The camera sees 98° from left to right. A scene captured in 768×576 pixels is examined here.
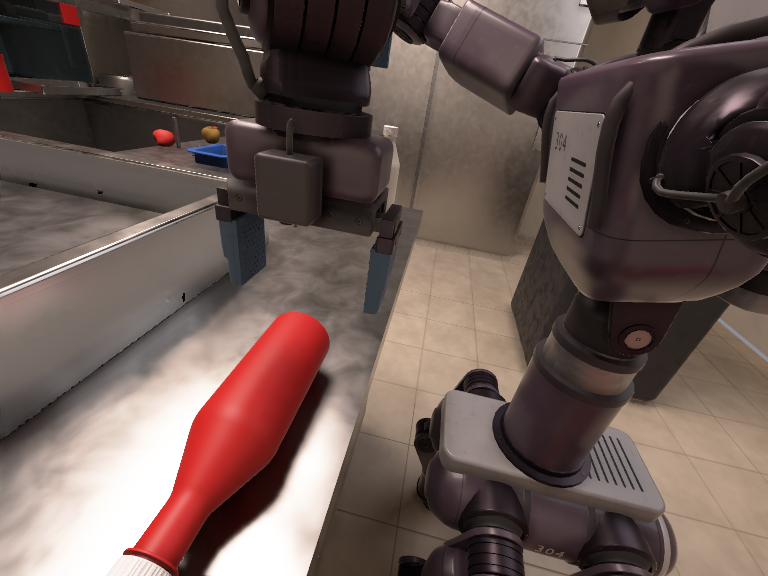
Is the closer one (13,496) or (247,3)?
(247,3)

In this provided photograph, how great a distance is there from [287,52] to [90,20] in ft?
13.91

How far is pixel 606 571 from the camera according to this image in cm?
57.7

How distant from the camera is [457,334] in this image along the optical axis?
2.01 metres

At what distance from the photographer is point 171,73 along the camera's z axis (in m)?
2.35

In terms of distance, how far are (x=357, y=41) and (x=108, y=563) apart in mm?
351

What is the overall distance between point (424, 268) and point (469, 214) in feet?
2.42

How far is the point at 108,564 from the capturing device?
0.22 metres

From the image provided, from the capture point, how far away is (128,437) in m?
0.29

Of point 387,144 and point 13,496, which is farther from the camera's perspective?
point 13,496

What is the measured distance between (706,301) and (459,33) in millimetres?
1515

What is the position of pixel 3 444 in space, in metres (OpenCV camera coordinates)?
(-0.309, 0.127, 0.272)

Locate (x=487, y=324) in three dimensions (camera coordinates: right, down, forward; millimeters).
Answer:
(664, 234, 2145)

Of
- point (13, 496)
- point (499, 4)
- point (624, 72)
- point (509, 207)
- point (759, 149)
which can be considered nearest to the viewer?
point (759, 149)

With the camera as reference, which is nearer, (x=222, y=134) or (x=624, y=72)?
(x=624, y=72)

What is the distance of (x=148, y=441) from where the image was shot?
290 millimetres

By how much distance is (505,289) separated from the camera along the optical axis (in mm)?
2599

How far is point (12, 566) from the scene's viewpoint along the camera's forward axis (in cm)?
21.0

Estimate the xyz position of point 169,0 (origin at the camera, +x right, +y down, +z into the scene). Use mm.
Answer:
(-1718, -2302, 2677)

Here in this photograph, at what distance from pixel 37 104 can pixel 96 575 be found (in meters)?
3.16

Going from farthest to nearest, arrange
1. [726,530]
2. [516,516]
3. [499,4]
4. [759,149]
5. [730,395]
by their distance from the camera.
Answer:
[499,4] → [730,395] → [726,530] → [516,516] → [759,149]

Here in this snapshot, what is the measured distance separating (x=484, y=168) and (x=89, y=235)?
280.8 centimetres

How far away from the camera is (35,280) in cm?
27.2
